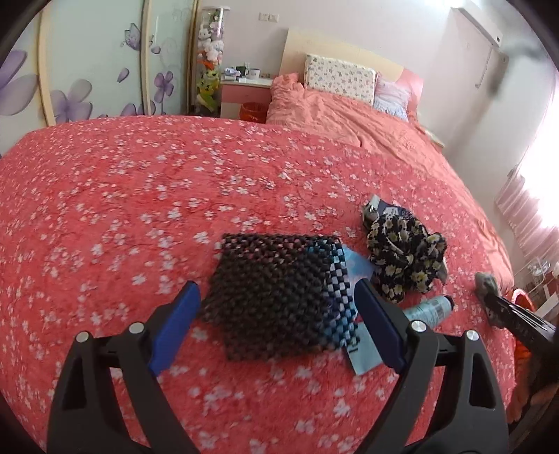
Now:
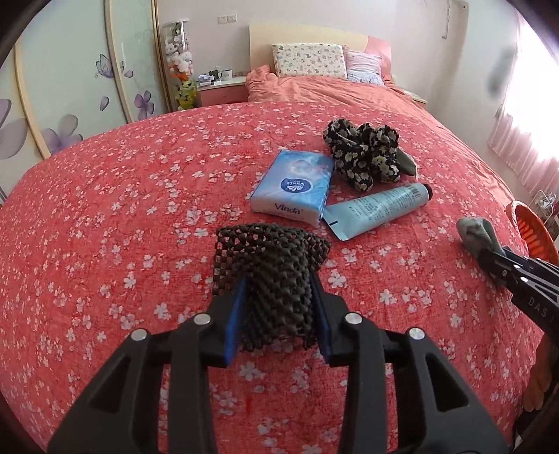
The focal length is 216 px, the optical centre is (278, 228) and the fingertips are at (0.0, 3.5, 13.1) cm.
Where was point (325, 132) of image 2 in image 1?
[374, 230]
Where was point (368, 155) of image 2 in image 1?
[410, 268]
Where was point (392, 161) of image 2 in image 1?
[431, 278]
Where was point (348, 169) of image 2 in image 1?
[385, 284]
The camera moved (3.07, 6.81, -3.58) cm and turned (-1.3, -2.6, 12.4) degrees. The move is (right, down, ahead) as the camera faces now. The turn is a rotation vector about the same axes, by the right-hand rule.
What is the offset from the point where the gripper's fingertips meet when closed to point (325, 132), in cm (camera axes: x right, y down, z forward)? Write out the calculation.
In image 1: (374, 230)
Lens distortion: too large to triangulate
Depth ≈ 17.3 cm
Right of the camera ≈ 4.2 cm
Down from the camera ≈ -8.4 cm
Offset = (right, down, depth) - fingertips = (4.2, -8.4, 17.3) - (0.0, 3.5, 13.1) = (4.2, -11.9, 4.2) cm
If I closed now, would that point be between the fingertips? no
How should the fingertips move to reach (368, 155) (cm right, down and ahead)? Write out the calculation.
In image 1: (410, 268)
Lens distortion: too large to triangulate
Depth ≈ 17.1 cm
Right of the camera ≈ 8.0 cm
Down from the camera ≈ -6.4 cm
Offset = (right, down, depth) - fingertips = (8.0, -6.4, 17.1) - (0.0, 3.5, 13.1) = (8.0, -9.9, 4.0) cm
If I closed now, would that point be between the fingertips? no
